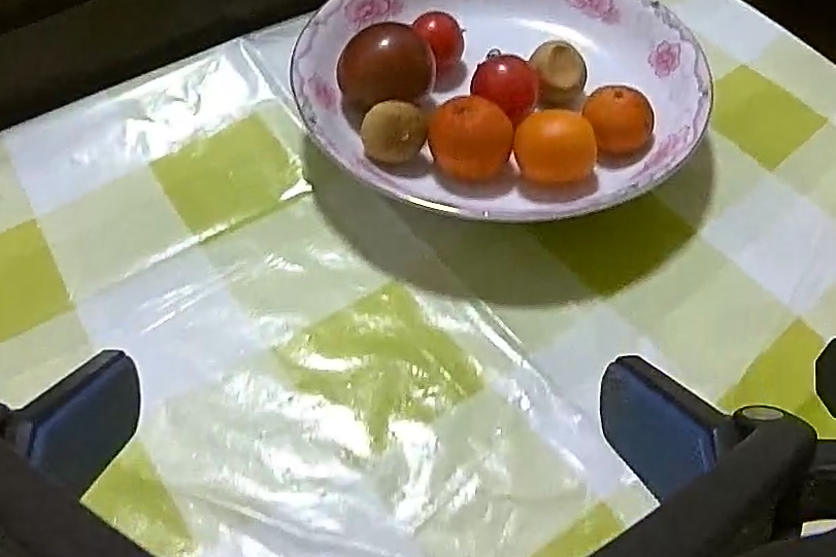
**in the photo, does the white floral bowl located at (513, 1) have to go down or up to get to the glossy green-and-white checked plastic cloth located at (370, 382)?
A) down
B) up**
A) down

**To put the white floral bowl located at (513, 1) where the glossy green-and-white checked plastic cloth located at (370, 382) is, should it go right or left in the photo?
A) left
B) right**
A) left

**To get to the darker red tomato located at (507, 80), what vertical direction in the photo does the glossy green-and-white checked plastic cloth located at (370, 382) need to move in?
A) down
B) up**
B) up

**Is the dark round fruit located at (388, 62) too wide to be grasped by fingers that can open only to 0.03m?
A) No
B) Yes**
B) Yes

